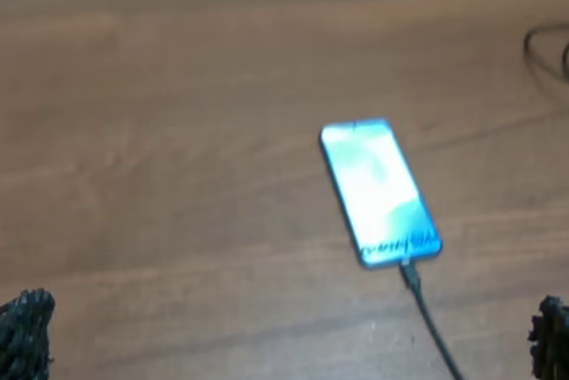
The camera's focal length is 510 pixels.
Measured left/right from the fingertips, the phone at pixel (393, 226) sits 8.5 centimeters right.
